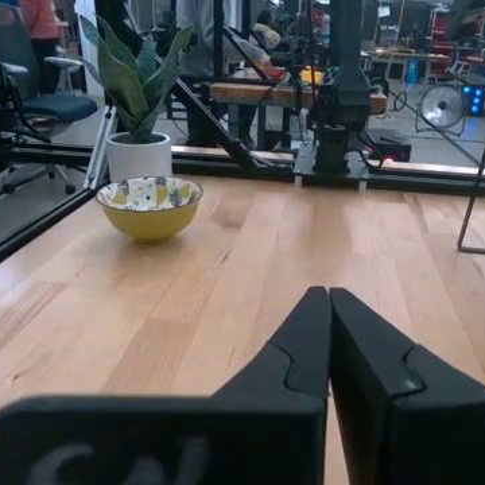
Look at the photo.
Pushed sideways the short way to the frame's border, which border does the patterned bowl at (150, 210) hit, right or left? left
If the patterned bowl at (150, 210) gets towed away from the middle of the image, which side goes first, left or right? left
